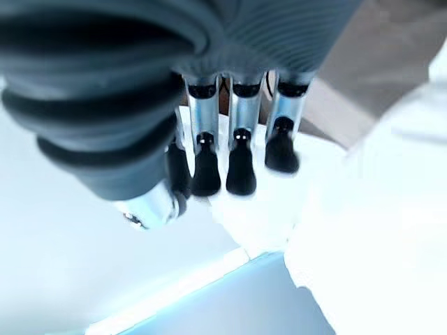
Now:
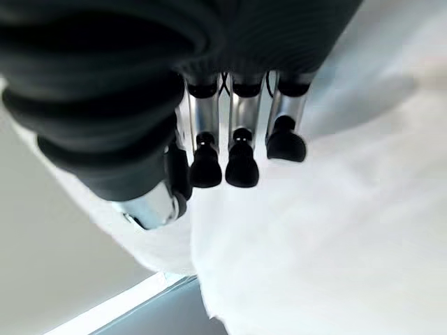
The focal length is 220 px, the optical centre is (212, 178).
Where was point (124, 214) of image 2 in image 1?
on the gripper
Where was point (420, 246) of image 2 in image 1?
out of view
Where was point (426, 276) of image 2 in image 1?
out of view
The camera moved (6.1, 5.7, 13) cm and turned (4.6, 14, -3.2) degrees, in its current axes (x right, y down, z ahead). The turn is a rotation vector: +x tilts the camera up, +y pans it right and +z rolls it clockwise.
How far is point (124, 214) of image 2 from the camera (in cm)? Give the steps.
In image 1: it moves with the camera, so can't triangulate
Depth by eye ≈ 9.3 cm
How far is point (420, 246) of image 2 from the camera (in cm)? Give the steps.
In image 1: out of view, so can't triangulate
Depth by eye ≈ 17.4 cm
